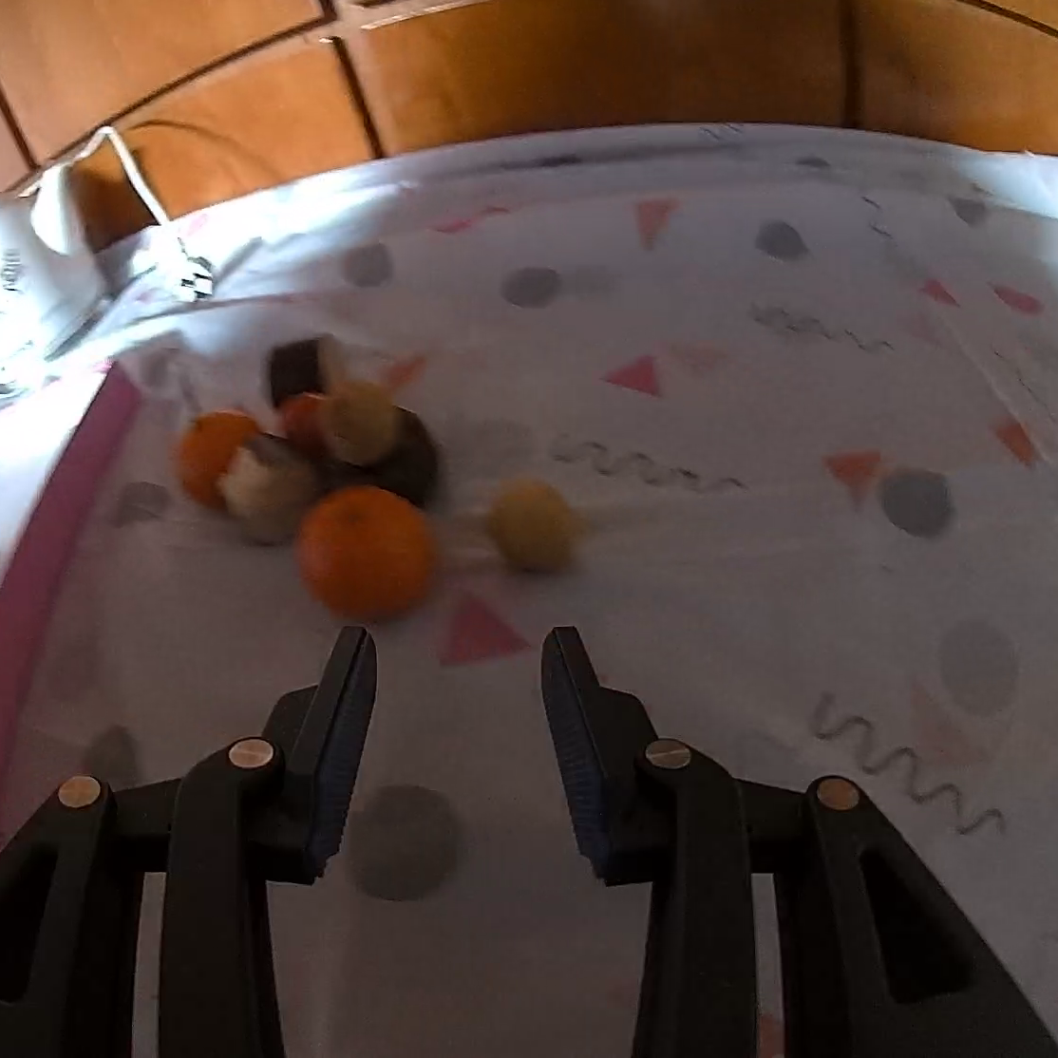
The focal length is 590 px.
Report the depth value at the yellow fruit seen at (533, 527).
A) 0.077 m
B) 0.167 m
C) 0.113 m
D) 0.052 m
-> B)
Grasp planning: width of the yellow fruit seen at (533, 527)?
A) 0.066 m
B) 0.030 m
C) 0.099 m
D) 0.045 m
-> B)
